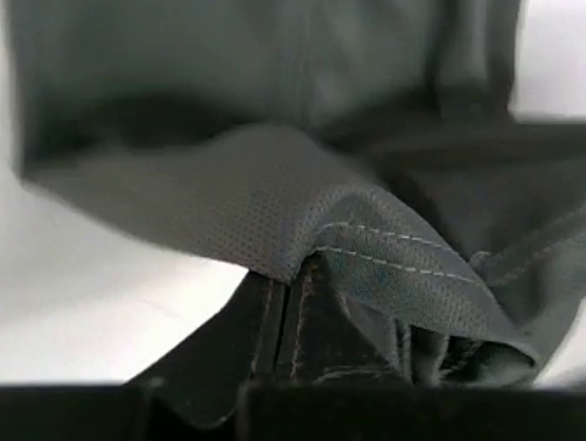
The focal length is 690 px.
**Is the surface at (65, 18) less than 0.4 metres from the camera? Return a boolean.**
True

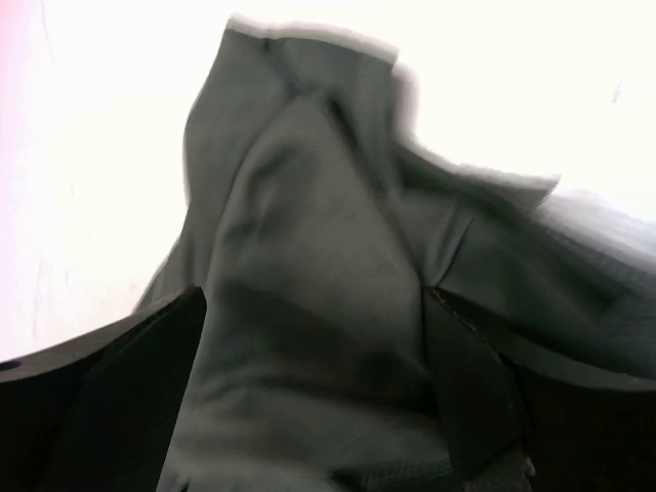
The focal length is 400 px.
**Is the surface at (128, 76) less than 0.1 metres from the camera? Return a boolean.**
False

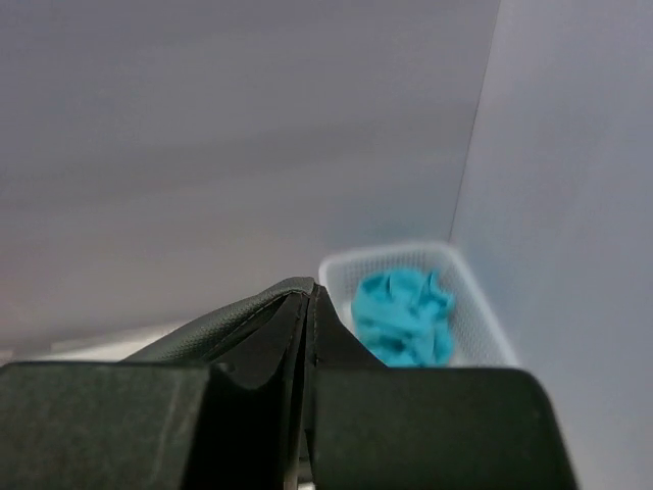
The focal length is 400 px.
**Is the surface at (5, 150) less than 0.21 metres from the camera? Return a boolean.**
False

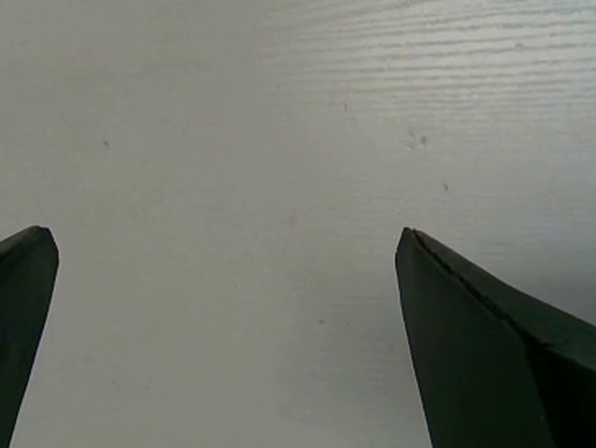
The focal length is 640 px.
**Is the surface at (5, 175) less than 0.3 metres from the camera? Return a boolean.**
False

